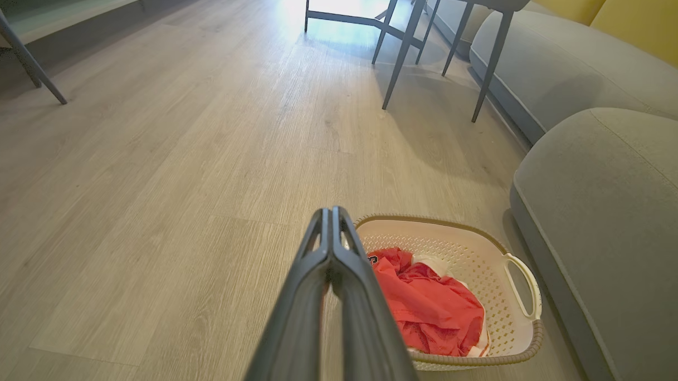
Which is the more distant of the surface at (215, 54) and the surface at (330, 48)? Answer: the surface at (330, 48)
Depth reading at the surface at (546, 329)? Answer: 0.56 m
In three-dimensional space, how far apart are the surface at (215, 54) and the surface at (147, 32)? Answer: 0.46 m
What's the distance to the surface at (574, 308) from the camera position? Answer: 0.49 m
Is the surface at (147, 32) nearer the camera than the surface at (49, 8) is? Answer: nope
